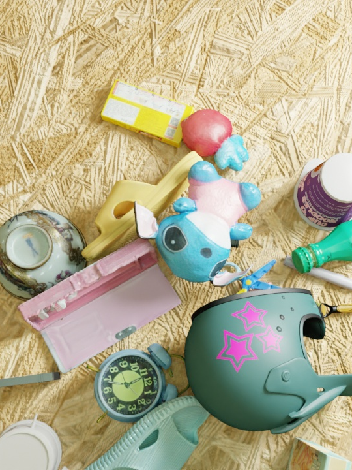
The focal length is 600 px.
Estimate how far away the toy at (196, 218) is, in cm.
96.2
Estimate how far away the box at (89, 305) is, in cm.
96.4
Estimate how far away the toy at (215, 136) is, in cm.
105.3
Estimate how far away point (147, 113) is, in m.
1.06
